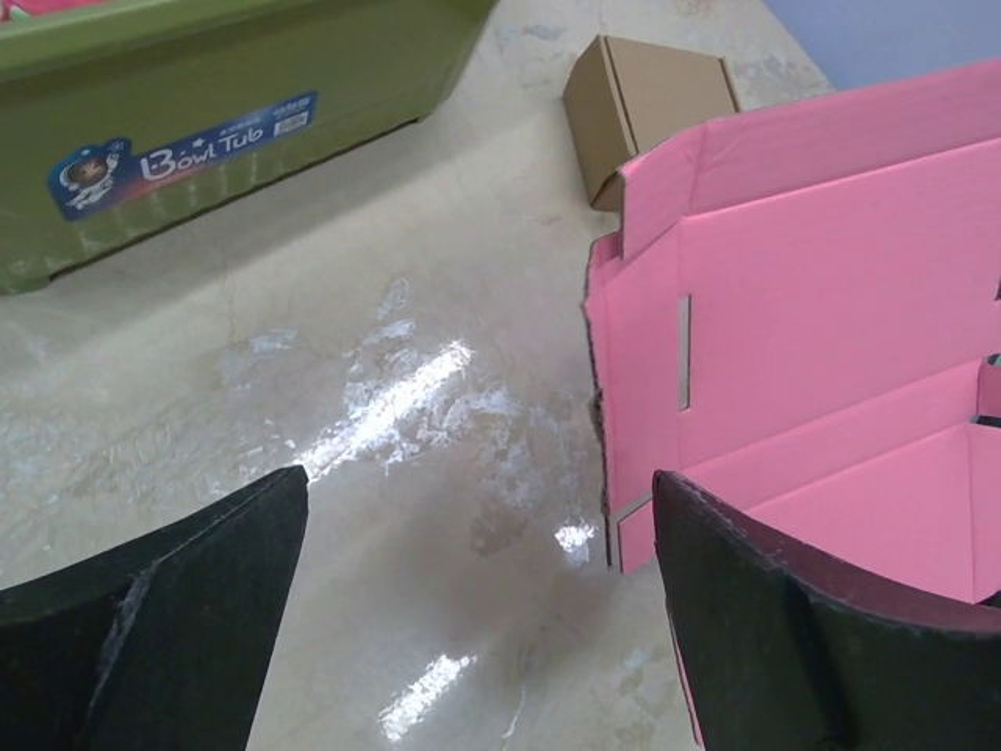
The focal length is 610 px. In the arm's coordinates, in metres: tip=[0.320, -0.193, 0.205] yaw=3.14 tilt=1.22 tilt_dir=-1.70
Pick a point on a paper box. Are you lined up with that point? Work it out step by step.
Paper box: at (798, 277)
Where the gripper would land if it went straight down: (368, 550)
Offset right in the picture: about 0.082 m
Offset up in the picture: about 0.056 m
Picture right, in the arm's axes = (cos(yaw), sin(yaw)) = (cos(3.14), sin(3.14)) = (-1.000, 0.002)
Picture up, in the arm's axes = (-sin(yaw), cos(yaw)) = (-0.002, -1.000)
Move = offset right * picture right + offset up * picture up = 0.082 * (-1.000, 0.002) + 0.056 * (-0.002, -1.000) = (-0.082, -0.056) m
Target = tip + move = (0.320, -0.193) + (-0.082, -0.056) = (0.238, -0.249) m
Distance to move = sqrt((-0.082)^2 + (-0.056)^2) = 0.099 m
Lined up (within 0.02 m)? 0.099 >= 0.02, so no
